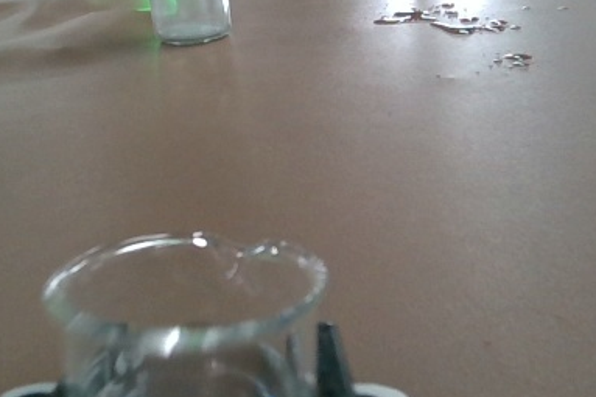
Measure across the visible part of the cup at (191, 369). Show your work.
Actual span: about 5.4 cm
Edge pixels: (66, 369), (315, 369)
Span in pixels = 315 - 66 = 249 px
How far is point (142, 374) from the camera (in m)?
0.117
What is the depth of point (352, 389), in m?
0.126
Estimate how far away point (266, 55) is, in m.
0.478
